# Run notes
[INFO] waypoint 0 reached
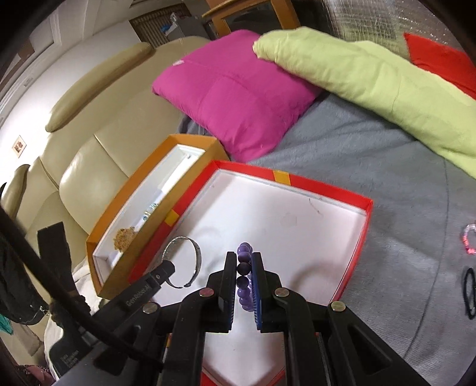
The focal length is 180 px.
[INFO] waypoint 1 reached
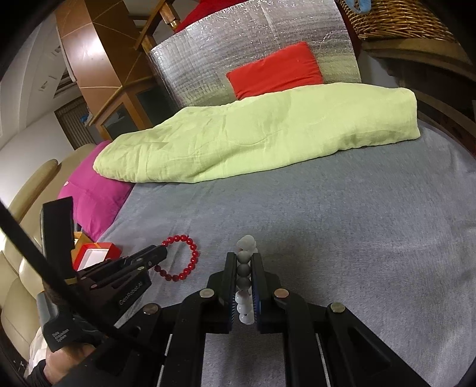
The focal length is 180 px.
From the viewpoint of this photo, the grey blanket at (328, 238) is 7.3 inches away.
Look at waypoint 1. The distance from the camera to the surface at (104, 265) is 6.7 inches.
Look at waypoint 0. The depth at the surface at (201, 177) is 12.2 inches.
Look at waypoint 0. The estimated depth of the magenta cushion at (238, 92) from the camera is 11.7 inches.
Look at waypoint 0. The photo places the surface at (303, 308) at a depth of 2.4 inches.
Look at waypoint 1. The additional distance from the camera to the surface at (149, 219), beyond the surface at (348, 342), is 13.2 inches.
